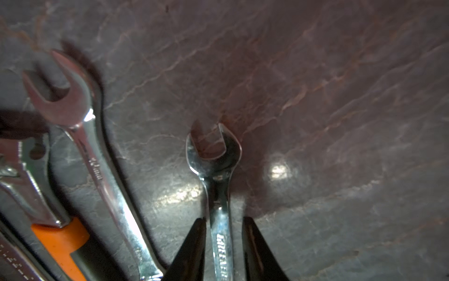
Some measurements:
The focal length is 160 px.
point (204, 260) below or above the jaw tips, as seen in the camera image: Below.
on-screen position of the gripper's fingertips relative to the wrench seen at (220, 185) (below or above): Below.
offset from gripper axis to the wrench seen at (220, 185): Left by 0.1 centimeters; up by 2.4 centimeters.
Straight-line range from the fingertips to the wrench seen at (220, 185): 2.5 centimeters.
